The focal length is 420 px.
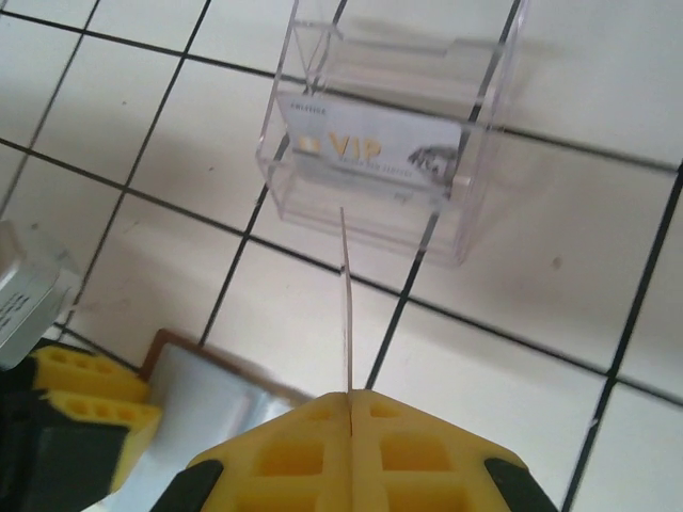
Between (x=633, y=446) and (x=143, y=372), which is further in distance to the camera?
(x=143, y=372)

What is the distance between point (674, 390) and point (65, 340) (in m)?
0.337

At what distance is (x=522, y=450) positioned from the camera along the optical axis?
191 mm

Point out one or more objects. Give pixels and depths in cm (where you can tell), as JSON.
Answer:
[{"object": "VIP card", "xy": [368, 154], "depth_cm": 20.6}, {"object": "clear tray", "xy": [486, 139]}]

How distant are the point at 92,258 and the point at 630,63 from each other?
1.088 ft

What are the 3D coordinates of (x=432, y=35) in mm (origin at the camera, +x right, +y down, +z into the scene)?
(52, -128, 239)

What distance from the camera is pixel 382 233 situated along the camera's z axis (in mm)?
227

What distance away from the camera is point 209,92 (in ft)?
0.904

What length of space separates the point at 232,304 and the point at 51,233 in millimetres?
154

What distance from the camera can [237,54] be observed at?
27.5 cm

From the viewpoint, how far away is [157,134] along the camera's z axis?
28.1cm

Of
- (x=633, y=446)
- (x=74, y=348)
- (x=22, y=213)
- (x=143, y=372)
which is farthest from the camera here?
(x=22, y=213)

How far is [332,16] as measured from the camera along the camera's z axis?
26.0 cm

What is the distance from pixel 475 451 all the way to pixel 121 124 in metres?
0.312

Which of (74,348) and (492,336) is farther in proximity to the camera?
(74,348)

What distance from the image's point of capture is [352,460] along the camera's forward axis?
0.063 m

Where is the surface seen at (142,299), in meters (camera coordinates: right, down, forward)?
(-0.124, 0.024, 0.262)

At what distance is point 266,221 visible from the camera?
0.248 m
